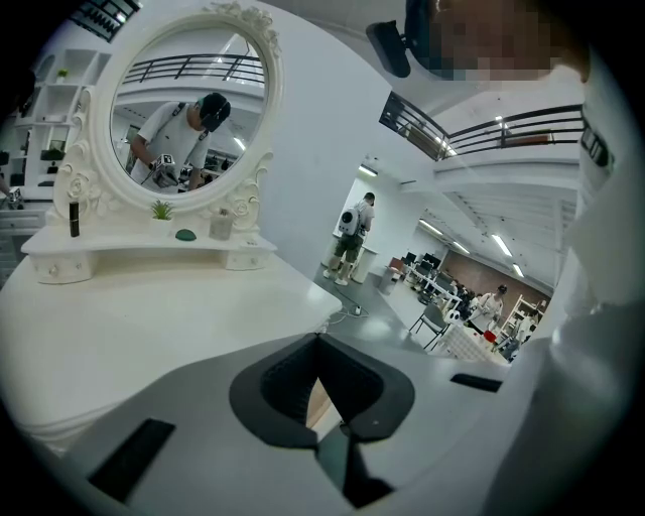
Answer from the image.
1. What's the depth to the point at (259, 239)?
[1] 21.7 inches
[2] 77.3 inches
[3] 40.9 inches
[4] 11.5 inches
1
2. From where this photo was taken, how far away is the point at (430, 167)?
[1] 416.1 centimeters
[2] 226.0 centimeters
2
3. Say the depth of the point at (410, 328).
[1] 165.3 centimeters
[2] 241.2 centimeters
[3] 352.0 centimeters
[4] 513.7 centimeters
2
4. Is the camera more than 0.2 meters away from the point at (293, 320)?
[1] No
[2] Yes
2
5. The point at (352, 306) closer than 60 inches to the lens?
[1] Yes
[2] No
2
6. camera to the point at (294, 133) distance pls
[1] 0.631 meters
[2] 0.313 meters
1
